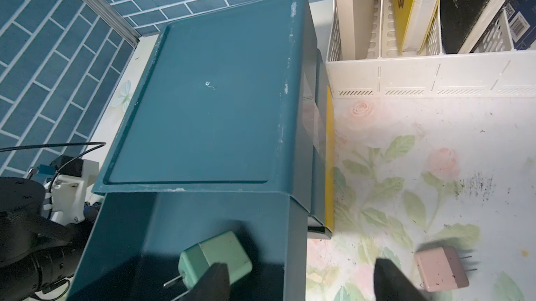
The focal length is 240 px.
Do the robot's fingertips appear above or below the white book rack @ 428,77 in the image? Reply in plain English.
The robot's fingertips appear below the white book rack @ 428,77 in the image.
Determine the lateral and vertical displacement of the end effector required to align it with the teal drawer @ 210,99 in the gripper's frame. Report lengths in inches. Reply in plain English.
Shift 3.2 inches to the left and 0.6 inches up.
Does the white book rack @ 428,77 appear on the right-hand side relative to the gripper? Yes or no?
Yes
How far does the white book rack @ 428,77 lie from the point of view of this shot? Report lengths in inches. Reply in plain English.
Roughly 14.3 inches from the viewpoint.
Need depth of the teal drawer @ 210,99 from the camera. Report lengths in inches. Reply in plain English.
That's 8.8 inches.
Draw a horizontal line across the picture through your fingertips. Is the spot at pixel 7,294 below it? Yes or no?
Yes.
